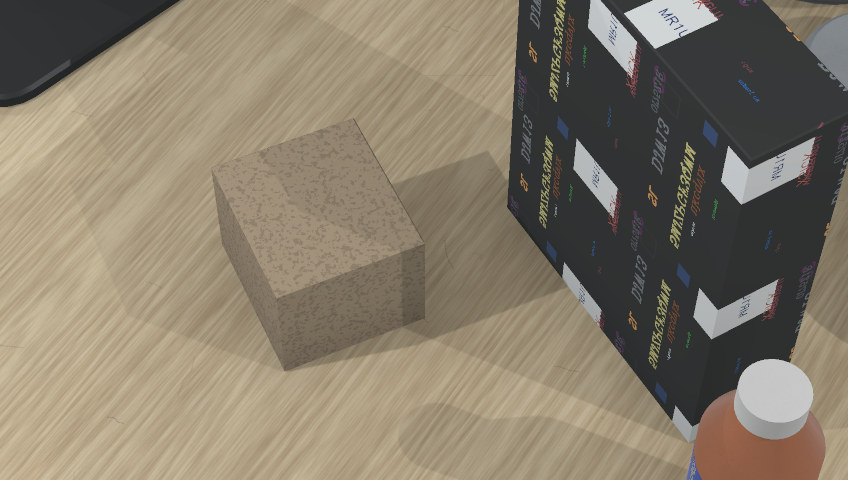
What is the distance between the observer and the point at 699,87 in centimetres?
74.6

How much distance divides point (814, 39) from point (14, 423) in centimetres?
45.6

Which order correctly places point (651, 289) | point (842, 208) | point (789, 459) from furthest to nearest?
point (842, 208)
point (651, 289)
point (789, 459)

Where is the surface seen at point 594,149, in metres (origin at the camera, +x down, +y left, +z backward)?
(-0.041, -0.076, -0.850)

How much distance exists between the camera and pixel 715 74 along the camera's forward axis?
29.54 inches

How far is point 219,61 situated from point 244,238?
0.578 feet

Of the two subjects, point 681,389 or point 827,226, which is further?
point 681,389

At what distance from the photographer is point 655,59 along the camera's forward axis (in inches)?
29.93

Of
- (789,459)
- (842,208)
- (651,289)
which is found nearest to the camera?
(789,459)

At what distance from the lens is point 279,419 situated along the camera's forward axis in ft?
2.966

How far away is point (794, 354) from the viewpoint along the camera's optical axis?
3.038 feet

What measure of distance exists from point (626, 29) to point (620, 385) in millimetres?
212

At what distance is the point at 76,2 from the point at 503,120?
0.247 metres

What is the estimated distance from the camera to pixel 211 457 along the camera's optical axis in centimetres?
89.2

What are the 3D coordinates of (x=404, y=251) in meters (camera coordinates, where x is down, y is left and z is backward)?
(0.005, 0.009, -0.885)

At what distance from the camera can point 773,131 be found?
28.86 inches

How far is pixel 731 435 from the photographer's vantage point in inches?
30.48

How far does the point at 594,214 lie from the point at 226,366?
194 mm

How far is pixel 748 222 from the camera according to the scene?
762 mm

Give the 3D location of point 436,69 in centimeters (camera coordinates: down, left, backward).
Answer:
(-9.3, -0.7, -103.6)

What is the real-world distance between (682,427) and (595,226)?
10.4 cm

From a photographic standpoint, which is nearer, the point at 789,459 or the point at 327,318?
the point at 789,459
